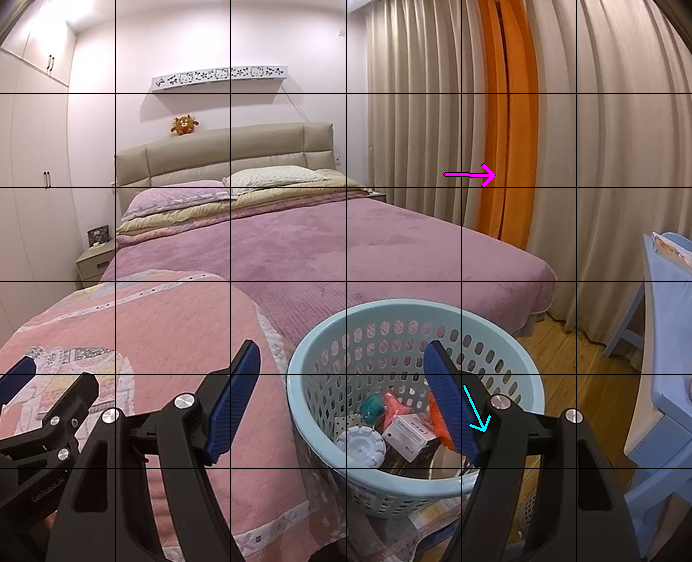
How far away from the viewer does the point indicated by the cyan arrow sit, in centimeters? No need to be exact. 7 cm
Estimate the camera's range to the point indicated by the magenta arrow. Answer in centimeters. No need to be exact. 151 cm
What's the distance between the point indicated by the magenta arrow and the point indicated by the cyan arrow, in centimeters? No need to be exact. 185 cm
